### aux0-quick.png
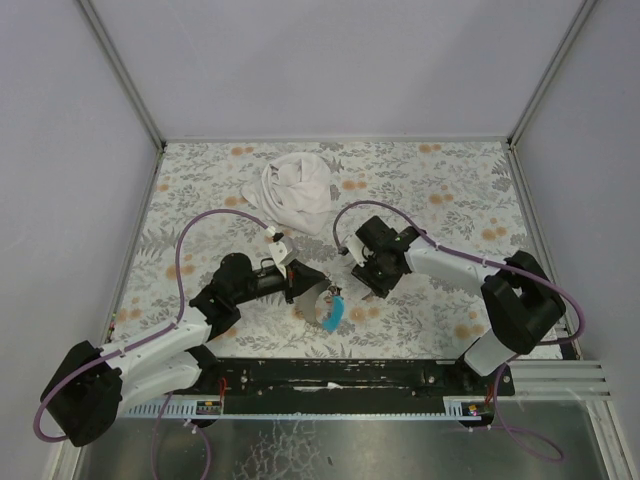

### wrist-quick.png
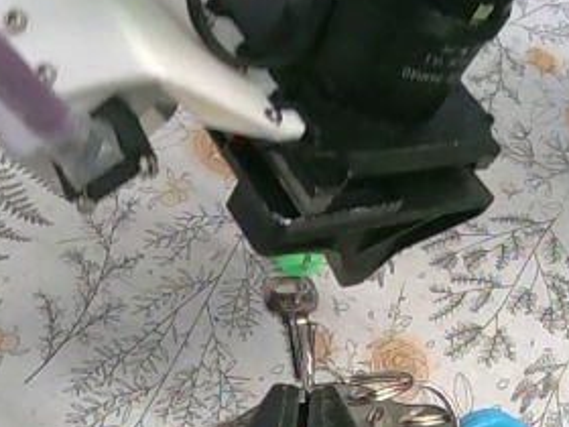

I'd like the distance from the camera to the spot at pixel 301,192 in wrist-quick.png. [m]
0.215

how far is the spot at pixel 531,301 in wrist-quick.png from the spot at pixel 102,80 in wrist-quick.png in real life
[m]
0.259

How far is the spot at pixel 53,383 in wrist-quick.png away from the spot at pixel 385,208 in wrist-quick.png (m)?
0.155

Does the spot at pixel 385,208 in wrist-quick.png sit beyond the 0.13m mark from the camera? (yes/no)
Yes

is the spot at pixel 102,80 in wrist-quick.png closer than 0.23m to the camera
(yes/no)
Yes

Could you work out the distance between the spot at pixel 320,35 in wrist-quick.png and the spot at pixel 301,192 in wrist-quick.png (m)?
0.043

